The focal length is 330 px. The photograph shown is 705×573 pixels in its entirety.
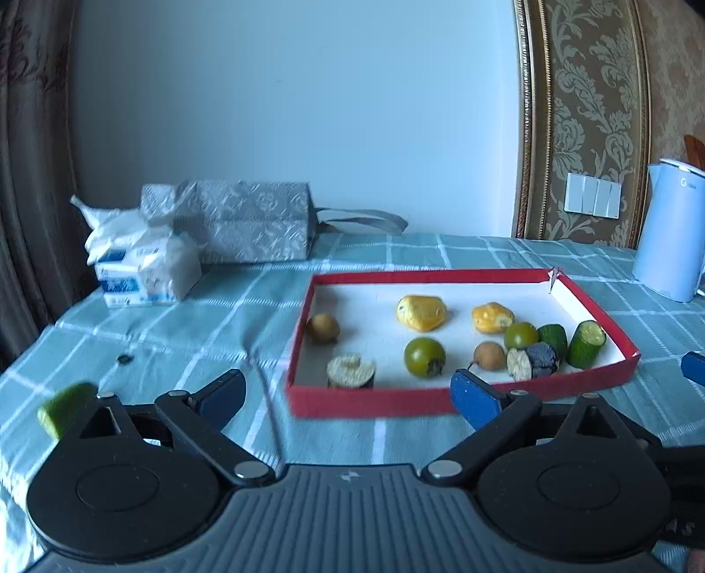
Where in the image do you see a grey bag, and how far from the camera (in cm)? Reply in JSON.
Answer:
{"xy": [247, 229], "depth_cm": 47.6}

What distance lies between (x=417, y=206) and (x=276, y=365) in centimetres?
56.8

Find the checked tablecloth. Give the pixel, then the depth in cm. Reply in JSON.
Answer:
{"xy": [176, 334], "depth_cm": 32.5}

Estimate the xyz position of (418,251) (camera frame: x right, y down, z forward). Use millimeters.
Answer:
(114, -70, 529)

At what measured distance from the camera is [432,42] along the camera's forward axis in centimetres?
55.4

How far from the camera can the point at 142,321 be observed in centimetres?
34.7

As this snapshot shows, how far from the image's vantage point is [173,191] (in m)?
0.45

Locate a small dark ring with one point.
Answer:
(124, 359)

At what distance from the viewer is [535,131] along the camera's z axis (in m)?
0.54

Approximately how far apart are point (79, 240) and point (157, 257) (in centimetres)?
78.1

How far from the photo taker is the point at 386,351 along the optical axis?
29.8cm

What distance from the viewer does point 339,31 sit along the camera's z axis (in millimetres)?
565

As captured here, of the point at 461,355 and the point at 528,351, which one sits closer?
the point at 528,351

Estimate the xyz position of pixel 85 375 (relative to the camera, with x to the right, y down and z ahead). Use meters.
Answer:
(-0.275, 0.086, 0.255)

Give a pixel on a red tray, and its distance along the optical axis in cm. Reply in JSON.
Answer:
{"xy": [375, 403], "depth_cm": 21.6}

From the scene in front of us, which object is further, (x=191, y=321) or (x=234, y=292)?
(x=234, y=292)

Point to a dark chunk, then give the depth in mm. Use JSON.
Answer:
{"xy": [533, 361], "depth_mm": 227}

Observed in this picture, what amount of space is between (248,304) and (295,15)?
0.68m

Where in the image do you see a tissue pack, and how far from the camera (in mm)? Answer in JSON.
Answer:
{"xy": [141, 273], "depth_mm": 358}

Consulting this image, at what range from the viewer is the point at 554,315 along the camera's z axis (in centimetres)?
33.3

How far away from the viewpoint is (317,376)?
26.8 centimetres

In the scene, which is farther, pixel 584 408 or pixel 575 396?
pixel 575 396

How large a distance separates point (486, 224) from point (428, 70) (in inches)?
15.18
